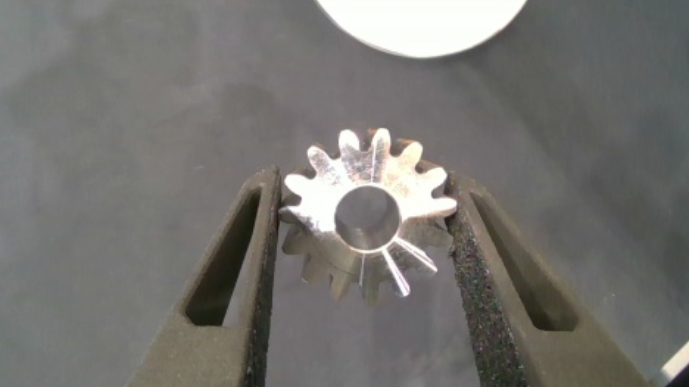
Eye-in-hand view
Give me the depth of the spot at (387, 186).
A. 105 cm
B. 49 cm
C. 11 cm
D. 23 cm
C

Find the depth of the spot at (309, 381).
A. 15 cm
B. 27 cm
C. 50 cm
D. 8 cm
B

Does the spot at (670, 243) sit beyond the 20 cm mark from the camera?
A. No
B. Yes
B

